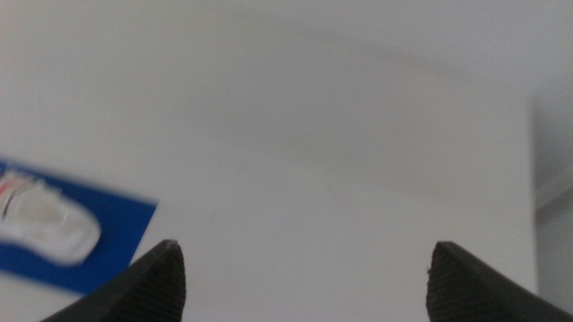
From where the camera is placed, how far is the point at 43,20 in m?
0.544

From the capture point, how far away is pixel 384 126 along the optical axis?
0.516 meters

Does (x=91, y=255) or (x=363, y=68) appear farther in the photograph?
(x=363, y=68)

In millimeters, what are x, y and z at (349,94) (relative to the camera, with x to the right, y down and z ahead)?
(84, -87, 539)

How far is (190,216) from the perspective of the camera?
422mm

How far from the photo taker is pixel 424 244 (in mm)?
435

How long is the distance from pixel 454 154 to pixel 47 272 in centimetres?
46.2

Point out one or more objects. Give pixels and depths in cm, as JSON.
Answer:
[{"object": "mat", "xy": [116, 224], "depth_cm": 40.8}, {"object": "shoe", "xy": [40, 219], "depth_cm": 37.0}]

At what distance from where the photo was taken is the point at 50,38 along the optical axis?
52.9 cm

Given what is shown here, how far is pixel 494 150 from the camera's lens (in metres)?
0.516

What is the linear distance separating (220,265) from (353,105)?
26.6 centimetres

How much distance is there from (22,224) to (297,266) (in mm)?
255

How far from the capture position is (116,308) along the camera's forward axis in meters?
0.078

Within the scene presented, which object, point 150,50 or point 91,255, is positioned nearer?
point 91,255

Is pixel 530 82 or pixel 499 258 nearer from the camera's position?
pixel 499 258

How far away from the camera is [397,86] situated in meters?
0.556

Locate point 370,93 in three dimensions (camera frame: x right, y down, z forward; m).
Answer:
(0.112, -0.089, 0.543)

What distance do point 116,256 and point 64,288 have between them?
50mm
